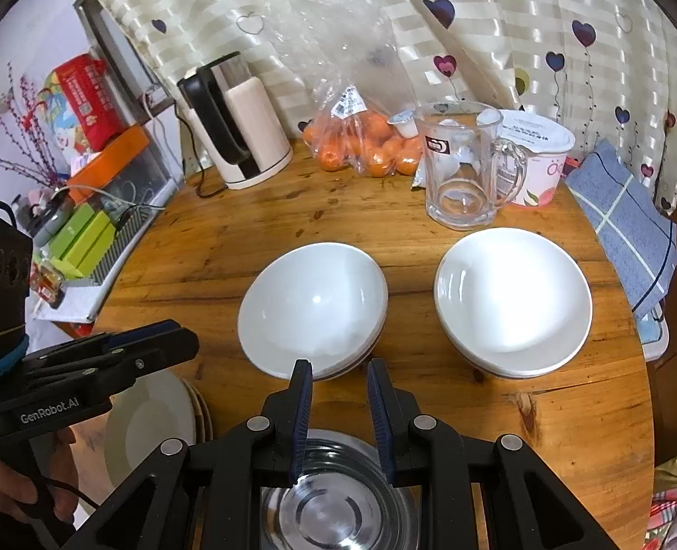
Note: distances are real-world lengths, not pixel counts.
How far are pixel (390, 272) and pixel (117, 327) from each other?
They're about 422mm apart.

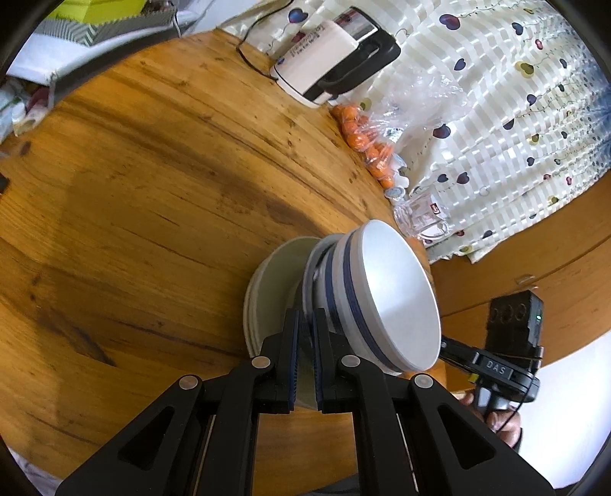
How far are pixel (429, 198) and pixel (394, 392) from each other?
They're about 465mm apart.

